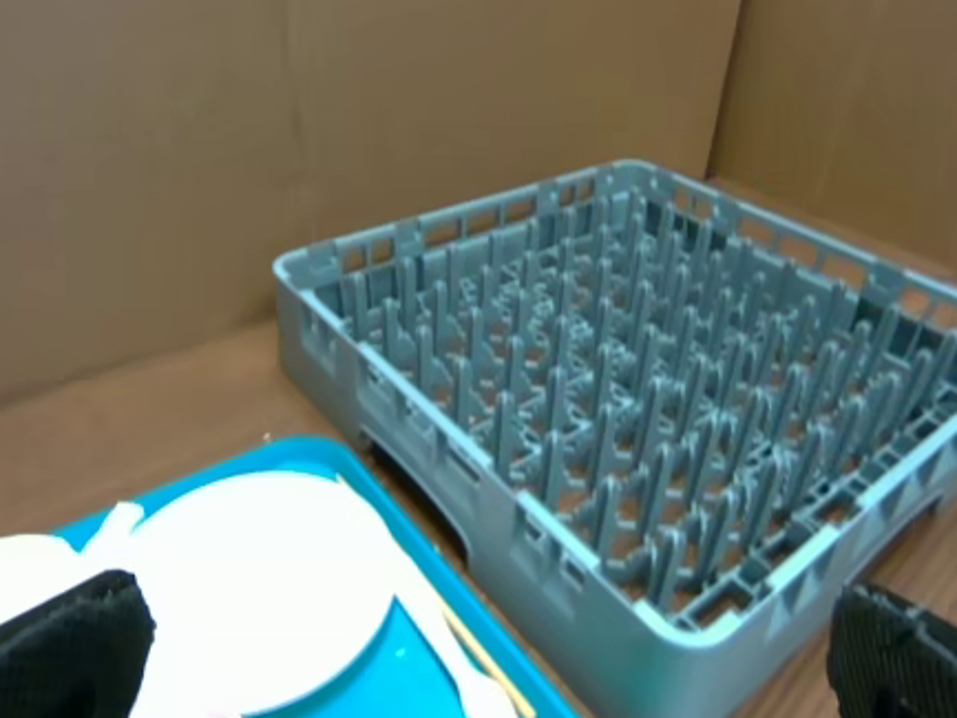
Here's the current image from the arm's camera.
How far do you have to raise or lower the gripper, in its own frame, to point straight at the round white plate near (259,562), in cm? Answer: 26.7 down
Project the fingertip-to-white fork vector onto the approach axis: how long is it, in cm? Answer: 20.7
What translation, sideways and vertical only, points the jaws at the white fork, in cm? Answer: 0.1 to the right, 29.4 down
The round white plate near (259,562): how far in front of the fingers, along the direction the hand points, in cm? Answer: 30.2
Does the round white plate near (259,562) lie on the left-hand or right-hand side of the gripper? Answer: left
